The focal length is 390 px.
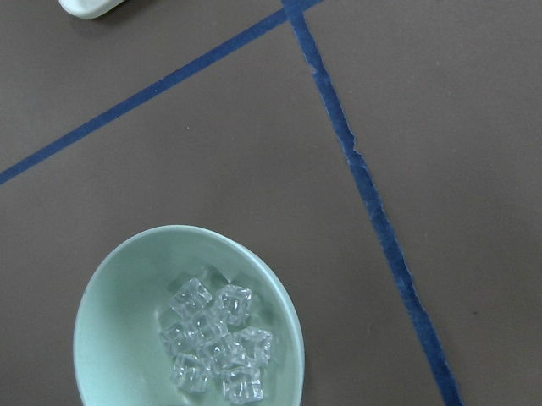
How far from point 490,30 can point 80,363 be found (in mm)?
300

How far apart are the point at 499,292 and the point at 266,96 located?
0.179 meters

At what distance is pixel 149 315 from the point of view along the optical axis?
25.4 cm

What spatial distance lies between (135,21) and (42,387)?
0.295m

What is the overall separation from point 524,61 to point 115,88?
0.274 m

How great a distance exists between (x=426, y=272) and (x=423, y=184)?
0.162 ft

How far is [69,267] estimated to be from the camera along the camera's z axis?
12.03 inches

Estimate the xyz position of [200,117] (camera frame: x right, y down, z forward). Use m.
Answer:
(-0.051, -0.059, 0.275)

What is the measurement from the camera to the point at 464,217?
0.214m

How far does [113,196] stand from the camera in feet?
0.972

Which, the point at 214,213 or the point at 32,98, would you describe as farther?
the point at 32,98

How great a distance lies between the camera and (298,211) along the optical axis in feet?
0.806

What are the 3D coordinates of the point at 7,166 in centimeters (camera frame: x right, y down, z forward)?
(-23.0, -3.1, 33.8)

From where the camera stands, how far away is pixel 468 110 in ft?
0.712

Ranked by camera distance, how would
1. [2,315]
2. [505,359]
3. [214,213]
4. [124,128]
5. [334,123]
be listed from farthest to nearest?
1. [2,315]
2. [124,128]
3. [214,213]
4. [334,123]
5. [505,359]

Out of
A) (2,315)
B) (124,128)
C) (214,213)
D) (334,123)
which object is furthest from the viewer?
(2,315)

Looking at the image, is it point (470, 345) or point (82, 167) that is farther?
point (82, 167)

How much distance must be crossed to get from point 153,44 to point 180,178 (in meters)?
0.106

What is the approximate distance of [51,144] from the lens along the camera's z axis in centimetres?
32.2

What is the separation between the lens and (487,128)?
8.40 inches

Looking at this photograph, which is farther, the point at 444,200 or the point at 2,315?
the point at 2,315

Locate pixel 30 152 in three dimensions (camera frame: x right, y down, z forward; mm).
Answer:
(-203, -41, 330)

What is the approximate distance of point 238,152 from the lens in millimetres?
263
